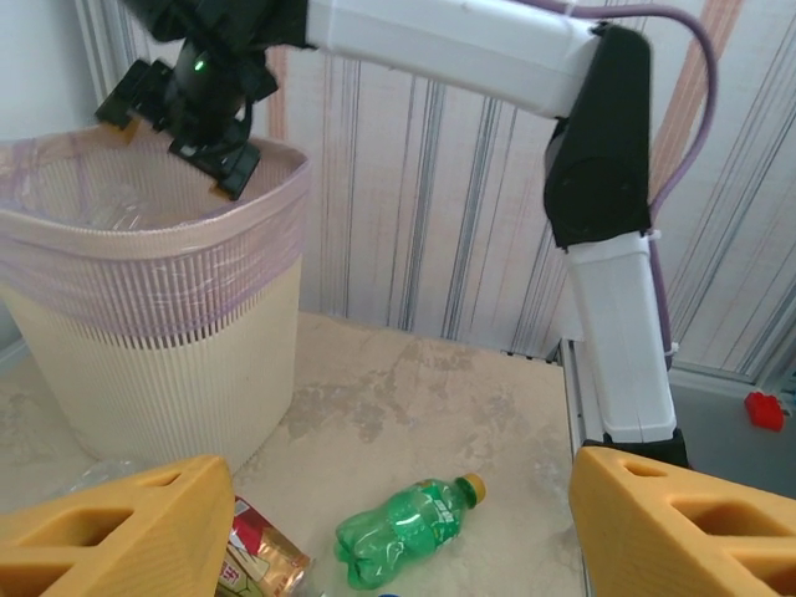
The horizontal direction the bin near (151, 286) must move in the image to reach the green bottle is right.
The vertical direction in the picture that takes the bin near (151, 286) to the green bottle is down.
